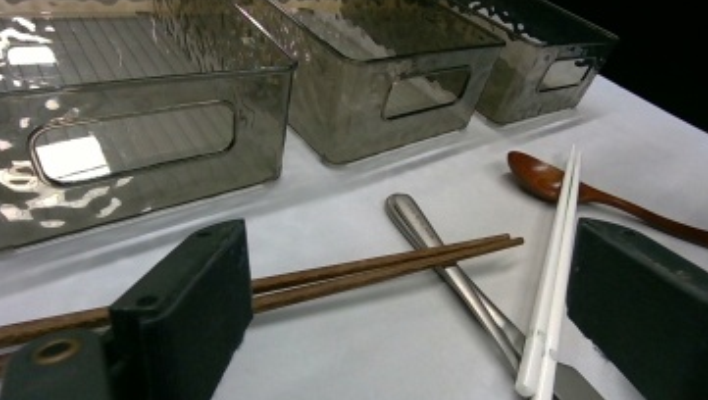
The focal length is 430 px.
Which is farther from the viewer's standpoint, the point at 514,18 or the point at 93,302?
the point at 514,18

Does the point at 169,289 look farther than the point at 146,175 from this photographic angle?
No

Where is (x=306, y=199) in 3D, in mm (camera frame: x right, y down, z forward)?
(-28, 0, 261)

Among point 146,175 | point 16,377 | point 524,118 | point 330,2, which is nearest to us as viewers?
point 16,377

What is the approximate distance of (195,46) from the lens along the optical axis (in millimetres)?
335

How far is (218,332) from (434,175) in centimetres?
24.6

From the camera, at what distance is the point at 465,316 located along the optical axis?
0.217 metres

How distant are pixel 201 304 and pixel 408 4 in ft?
1.261

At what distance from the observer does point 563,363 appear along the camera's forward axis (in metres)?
0.204

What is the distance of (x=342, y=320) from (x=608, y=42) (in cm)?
37.7

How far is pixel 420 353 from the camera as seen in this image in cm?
19.6

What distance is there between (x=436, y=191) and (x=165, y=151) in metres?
0.175

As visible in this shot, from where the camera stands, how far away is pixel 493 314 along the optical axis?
216 mm

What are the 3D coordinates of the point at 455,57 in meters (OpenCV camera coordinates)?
(0.070, -0.097, 0.290)

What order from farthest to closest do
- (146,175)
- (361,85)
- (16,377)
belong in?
1. (361,85)
2. (146,175)
3. (16,377)

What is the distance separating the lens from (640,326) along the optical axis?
2.88 inches

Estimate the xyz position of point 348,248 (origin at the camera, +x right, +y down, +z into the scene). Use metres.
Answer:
(-0.003, 0.027, 0.238)

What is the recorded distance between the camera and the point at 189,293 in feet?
0.226

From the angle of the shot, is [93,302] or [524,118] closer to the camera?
[93,302]

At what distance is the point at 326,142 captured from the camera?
281 millimetres

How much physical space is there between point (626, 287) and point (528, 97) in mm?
331

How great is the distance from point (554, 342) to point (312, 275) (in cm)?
12.5

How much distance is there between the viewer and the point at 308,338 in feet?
0.630
